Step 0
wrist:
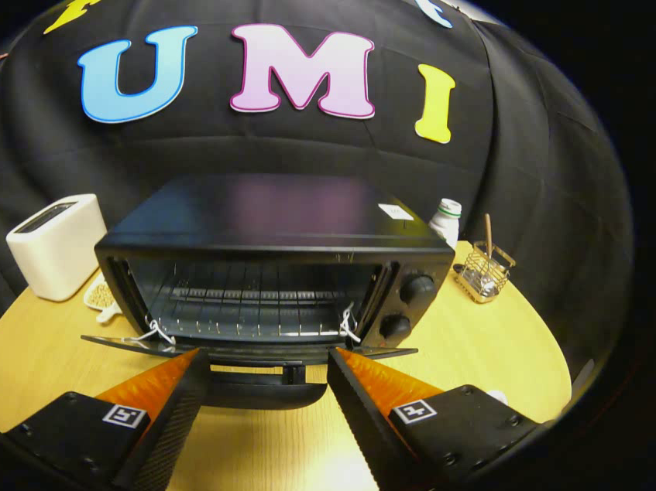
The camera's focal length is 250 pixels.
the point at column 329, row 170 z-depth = 62 centimeters
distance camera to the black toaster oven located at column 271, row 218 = 22 centimeters
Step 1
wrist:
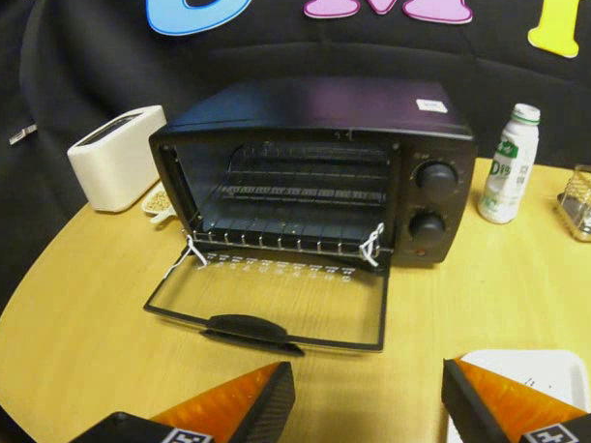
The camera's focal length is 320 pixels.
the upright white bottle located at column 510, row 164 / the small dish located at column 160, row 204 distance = 56 centimeters
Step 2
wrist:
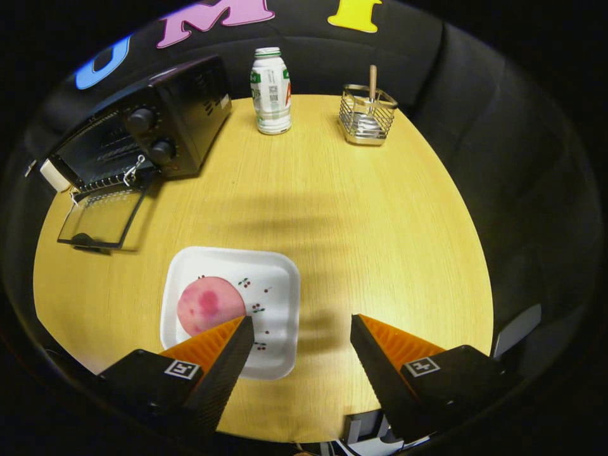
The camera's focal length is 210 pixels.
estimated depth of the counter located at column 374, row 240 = 24 centimeters
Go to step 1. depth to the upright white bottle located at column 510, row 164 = 35 centimeters
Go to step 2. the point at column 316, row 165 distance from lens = 30 centimeters
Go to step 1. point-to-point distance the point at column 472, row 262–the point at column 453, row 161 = 18 centimeters
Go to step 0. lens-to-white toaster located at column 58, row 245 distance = 24 centimeters
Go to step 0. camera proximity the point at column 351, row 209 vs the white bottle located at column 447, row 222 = the point at column 351, row 209
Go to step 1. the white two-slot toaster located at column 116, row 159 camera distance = 51 centimeters
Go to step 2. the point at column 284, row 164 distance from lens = 30 centimeters
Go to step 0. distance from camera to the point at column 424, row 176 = 73 centimeters
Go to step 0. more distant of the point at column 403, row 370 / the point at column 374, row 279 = the point at column 403, row 370
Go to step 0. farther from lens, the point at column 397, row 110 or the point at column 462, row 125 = the point at column 462, row 125
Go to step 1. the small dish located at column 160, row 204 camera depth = 53 centimeters
